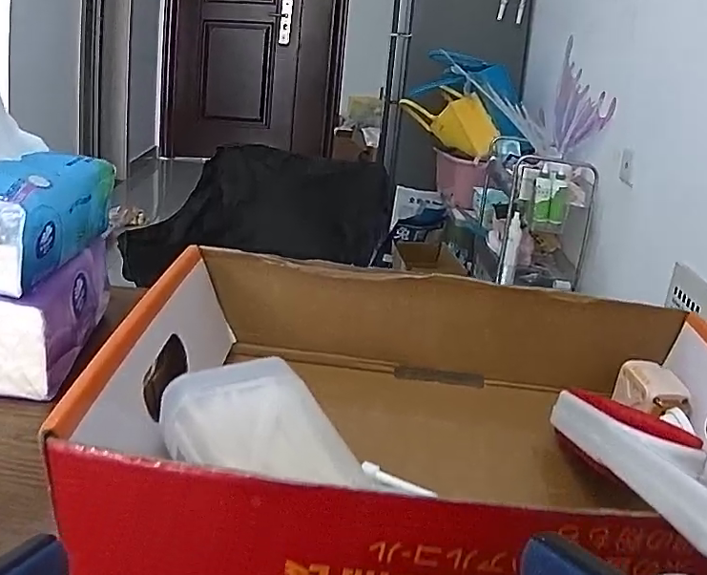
Answer this for the image: the surface at (95, 147) closer to the camera than the surface at (441, 478)? Reply YES or NO.
NO
is the surface at (135, 189) closer than 8 meters to the camera
Reply YES or NO.
YES
How far away from the viewer does the surface at (431, 438) sit? Round it.
The distance between the camera and the surface at (431, 438) comes out to 0.4 meters.
